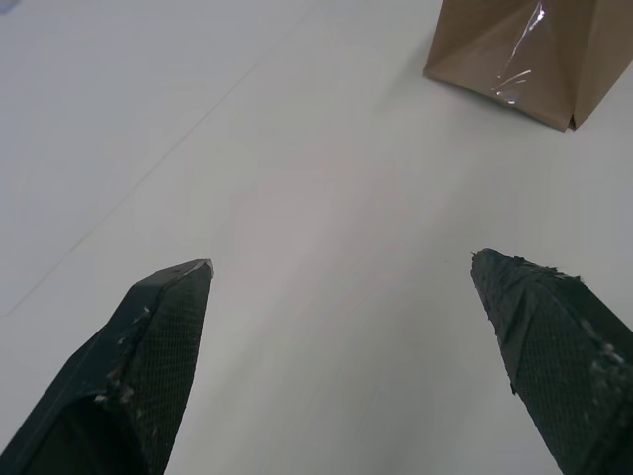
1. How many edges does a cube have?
Twelve edges
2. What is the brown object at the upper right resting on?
The brown object is resting on a plain white surface.
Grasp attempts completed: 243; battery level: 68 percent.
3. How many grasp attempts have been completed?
A total of 243 grasp attempts have been completed.
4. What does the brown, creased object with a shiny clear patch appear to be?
A paper bag or package
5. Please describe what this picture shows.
The picture shows two dark, textured gripper fingers above a mostly empty white surface, with part of a brown, paper-like object at the upper right.
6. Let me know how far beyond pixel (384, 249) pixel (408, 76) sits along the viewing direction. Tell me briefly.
68 millimetres more distance.
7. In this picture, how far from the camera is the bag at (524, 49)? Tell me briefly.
Around 253 millimetres.
